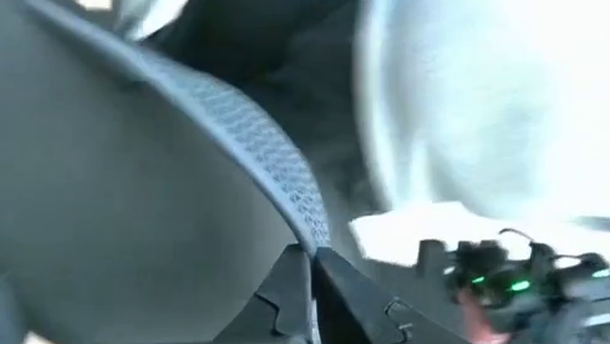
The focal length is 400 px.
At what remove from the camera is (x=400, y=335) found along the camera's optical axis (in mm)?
61

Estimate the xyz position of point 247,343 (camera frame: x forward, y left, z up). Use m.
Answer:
(0.036, 0.005, -0.016)

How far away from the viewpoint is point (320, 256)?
0.096 meters

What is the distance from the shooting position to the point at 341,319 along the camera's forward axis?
77 millimetres

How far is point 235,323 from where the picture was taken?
0.064 meters

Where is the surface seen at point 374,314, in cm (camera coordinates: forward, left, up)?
(6.8, -1.2, -2.4)

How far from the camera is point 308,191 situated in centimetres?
11.5

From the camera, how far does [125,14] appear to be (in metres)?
0.241

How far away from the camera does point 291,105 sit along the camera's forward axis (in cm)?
49.6

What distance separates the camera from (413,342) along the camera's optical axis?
2.32 inches

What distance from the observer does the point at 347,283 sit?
0.081 metres
